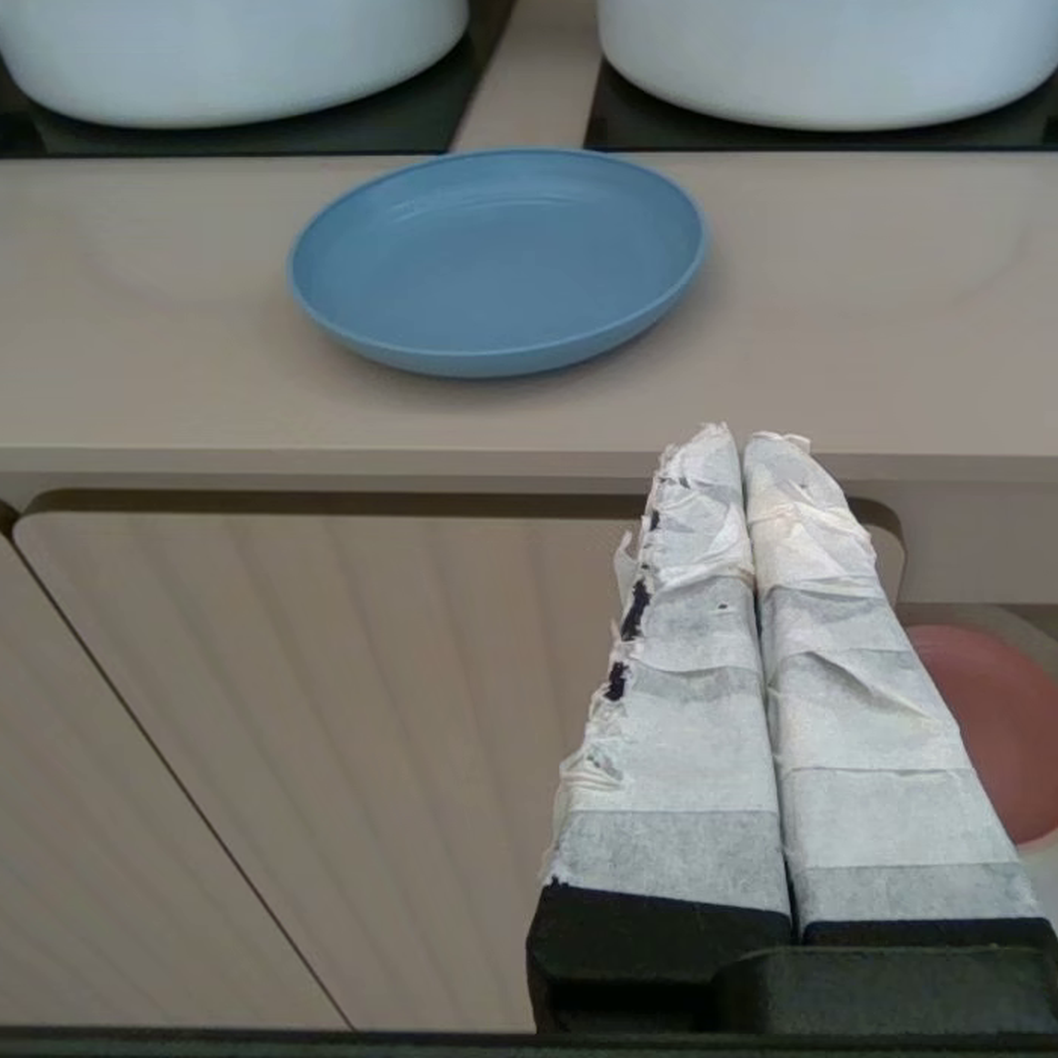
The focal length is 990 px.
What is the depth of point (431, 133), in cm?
61.1
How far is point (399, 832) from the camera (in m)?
0.615
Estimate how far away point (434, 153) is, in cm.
59.1
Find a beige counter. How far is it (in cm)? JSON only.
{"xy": [1049, 304], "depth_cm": 47.2}
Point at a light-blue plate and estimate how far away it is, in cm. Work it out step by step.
Position in the image: (496, 259)
Edge pixels: (287, 284), (710, 244)
Size in the image = √((710 − 287)² + (284 − 244)²) = 425 px
Real size ≈ 19.8 cm
Depth = focal length × real size / size in the image = 990 × 19.8 / 425 = 46.1 cm
